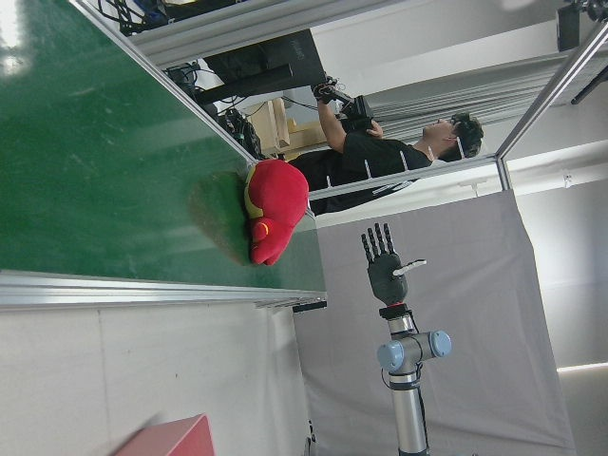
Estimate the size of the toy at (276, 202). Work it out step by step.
Actual size ≈ 19.1 cm
Opposite edges: (276, 160), (276, 261)
Apparent size = 261 - 160 = 101 px
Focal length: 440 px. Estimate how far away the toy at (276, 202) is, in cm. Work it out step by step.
Depth = focal length × actual size / apparent size = 440 × 19.1 / 101 = 83.2 cm
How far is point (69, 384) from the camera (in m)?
0.57
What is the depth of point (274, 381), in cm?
138.4
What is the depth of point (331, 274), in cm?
174.9
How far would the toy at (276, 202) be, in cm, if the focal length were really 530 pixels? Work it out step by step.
Depth = focal length × actual size / apparent size = 530 × 19.1 / 101 = 100.2 cm
